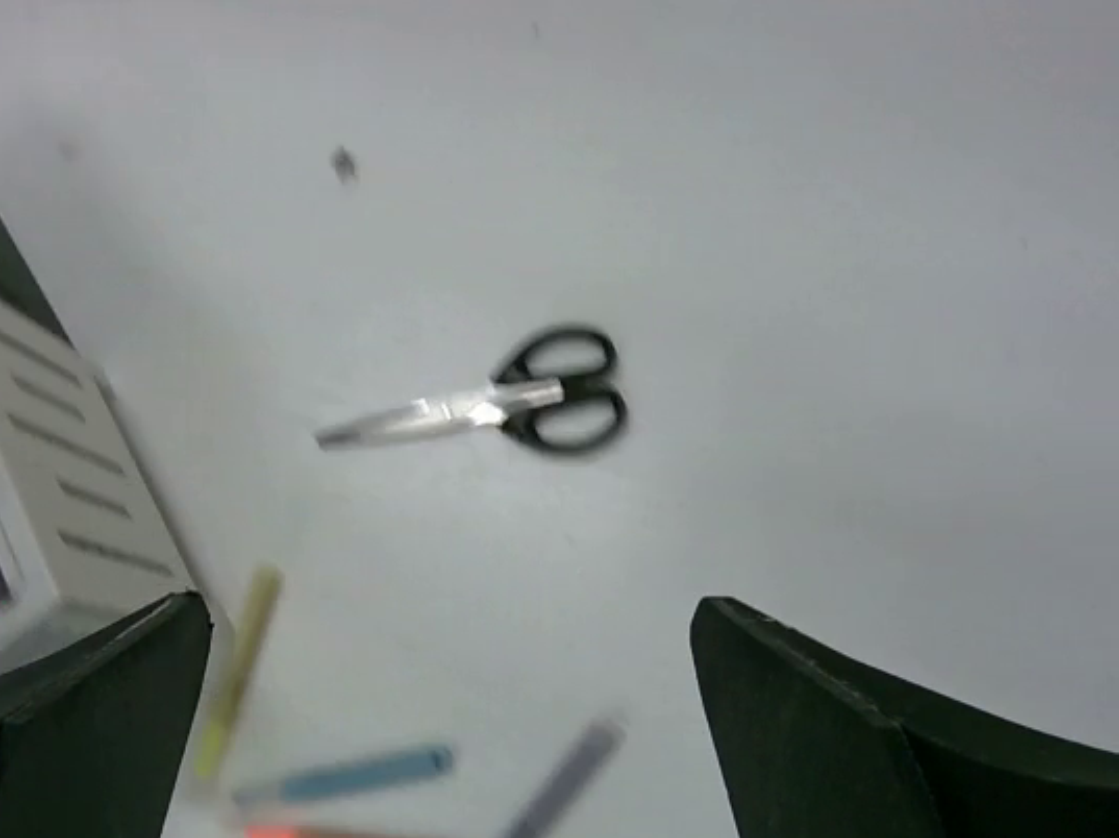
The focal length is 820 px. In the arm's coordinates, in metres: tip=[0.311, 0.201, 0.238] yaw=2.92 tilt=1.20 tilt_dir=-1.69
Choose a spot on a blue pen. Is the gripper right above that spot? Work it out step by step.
Blue pen: at (426, 761)
Going straight down, the gripper lands at: (591, 709)
Offset right in the image ≈ -0.076 m
Offset up in the image ≈ -0.022 m
Image right, in the arm's axes = (cos(yaw), sin(yaw)) = (cos(2.92), sin(2.92)) = (-0.976, 0.220)
Image up, in the arm's axes = (-sin(yaw), cos(yaw)) = (-0.220, -0.976)
Move = offset right * image right + offset up * image up = -0.076 * (-0.976, 0.220) + (-0.022) * (-0.220, -0.976) = (0.079, 0.005) m
Goal = tip + move = (0.311, 0.201) + (0.079, 0.005) = (0.390, 0.206) m
Distance to move = sqrt(0.079^2 + 0.005^2) = 0.079 m
Lined up (within 0.02 m)? 0.079 >= 0.02, so no
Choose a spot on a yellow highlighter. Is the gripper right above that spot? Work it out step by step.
Yellow highlighter: at (251, 630)
Going straight down, the gripper lands at: (591, 709)
Offset right in the image ≈ -0.166 m
Offset up in the image ≈ 0.041 m
Image right, in the arm's axes = (cos(yaw), sin(yaw)) = (cos(2.92), sin(2.92)) = (-0.976, 0.220)
Image up, in the arm's axes = (-sin(yaw), cos(yaw)) = (-0.220, -0.976)
Move = offset right * image right + offset up * image up = -0.166 * (-0.976, 0.220) + 0.041 * (-0.220, -0.976) = (0.153, -0.077) m
Goal = tip + move = (0.311, 0.201) + (0.153, -0.077) = (0.464, 0.124) m
Distance to move = sqrt(0.153^2 + (-0.077)^2) = 0.171 m
Lined up (within 0.02 m)? 0.171 >= 0.02, so no
